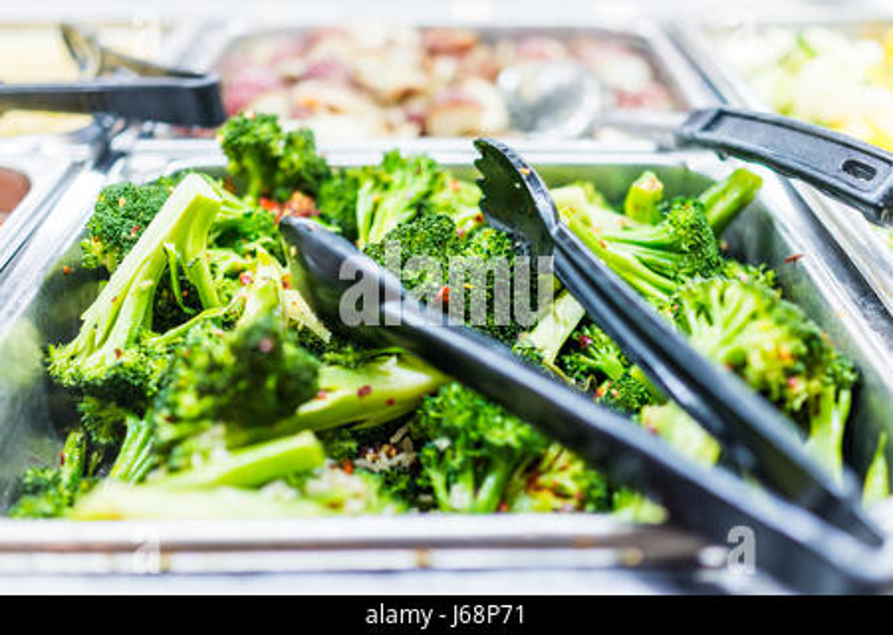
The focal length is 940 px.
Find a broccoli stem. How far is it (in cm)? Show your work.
Position in the image: (185, 505)
Opposite edges: (78, 503), (326, 510)
Size in pixels = √((326 − 78)² + (510 − 503)²) = 248 px
Real size ≈ 7.4 cm
Depth = focal length × real size / size in pixels = 940 × 7.4 / 248 = 28.0 cm
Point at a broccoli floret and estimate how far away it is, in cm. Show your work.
Position in the image: (129, 304)
Opposite edges: (88, 393), (207, 183)
Size in pixels = √((207 − 88)² + (393 − 183)²) = 241 px
Real size ≈ 8.9 cm
Depth = focal length × real size / size in pixels = 940 × 8.9 / 241 = 34.7 cm
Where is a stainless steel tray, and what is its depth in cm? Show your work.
Position in the image: (489, 30)
Opposite edges: (203, 30), (683, 58)
Size in pixels = √((683 − 203)² + (58 − 30)²) = 481 px
Real size ≈ 32.2 cm
Depth = focal length × real size / size in pixels = 940 × 32.2 / 481 = 62.9 cm
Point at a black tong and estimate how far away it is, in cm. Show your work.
Position in the image: (584, 425)
Opposite edges: (286, 241), (882, 586)
Size in pixels = √((882 − 286)² + (586 − 241)²) = 689 px
Real size ≈ 20.2 cm
Depth = focal length × real size / size in pixels = 940 × 20.2 / 689 = 27.6 cm
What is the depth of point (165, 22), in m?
0.637
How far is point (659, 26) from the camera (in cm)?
64.6
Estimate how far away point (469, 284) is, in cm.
35.0
